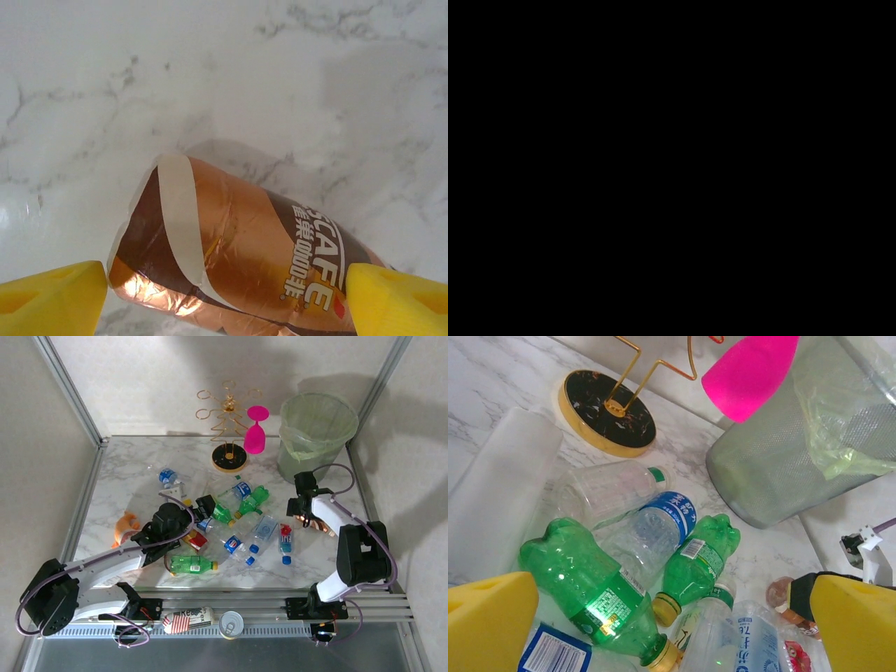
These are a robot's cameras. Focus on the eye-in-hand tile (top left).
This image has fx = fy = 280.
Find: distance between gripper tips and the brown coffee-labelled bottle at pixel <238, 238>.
16 mm
